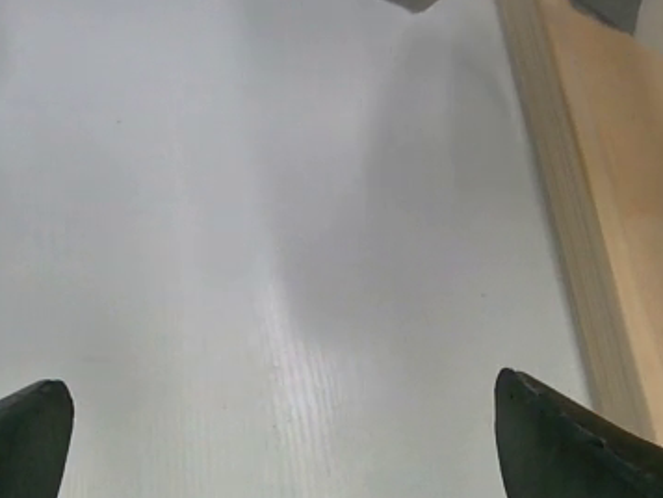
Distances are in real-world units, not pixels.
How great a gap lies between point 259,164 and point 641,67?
10.98 inches

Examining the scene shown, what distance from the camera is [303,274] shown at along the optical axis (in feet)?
1.414

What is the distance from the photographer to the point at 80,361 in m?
0.393

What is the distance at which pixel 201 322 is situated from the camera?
0.411 metres

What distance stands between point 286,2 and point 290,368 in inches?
10.61

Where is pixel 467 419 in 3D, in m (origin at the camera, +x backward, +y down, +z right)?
(-0.400, 0.093, 0.074)

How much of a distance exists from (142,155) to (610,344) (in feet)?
0.969

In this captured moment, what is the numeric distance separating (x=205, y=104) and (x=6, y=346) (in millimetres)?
195

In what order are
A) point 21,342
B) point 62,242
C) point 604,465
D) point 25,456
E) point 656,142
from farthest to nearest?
point 656,142, point 62,242, point 21,342, point 25,456, point 604,465

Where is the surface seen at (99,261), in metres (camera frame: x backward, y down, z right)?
(-0.422, 0.007, -0.135)

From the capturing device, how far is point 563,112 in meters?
0.449

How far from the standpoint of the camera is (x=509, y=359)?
0.420 meters

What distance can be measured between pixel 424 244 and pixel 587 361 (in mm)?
116

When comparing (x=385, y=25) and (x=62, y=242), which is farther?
(x=385, y=25)

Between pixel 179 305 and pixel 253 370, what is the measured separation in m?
0.057

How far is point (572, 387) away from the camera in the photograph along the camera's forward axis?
1.363 feet

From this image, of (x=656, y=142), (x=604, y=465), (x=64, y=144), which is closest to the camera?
(x=604, y=465)

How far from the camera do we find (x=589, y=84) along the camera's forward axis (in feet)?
1.684

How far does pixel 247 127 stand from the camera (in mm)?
475

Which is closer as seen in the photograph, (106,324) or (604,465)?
(604,465)

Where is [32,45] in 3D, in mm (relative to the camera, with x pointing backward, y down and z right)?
(-489, -135, -199)

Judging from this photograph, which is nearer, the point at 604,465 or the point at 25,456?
the point at 604,465

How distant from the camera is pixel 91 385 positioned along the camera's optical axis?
0.387 m
